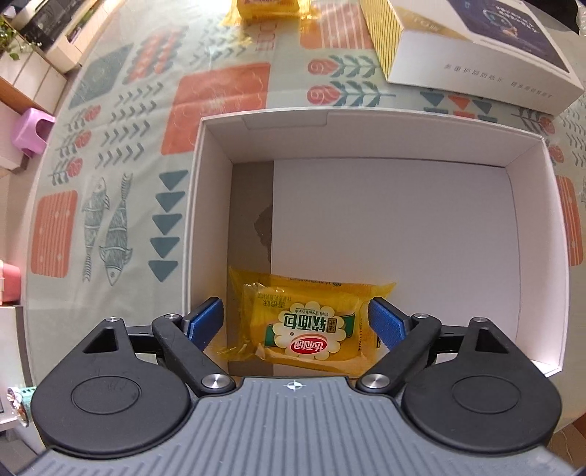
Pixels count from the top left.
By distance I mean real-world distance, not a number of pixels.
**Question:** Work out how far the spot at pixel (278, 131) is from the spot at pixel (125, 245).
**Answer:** 17.3 centimetres

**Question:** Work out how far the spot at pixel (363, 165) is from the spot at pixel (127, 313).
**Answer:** 24.1 centimetres

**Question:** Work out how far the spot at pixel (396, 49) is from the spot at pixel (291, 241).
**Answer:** 18.4 centimetres

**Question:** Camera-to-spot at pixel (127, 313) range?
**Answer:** 20.7 centimetres

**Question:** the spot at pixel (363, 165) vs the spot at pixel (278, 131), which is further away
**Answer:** the spot at pixel (363, 165)

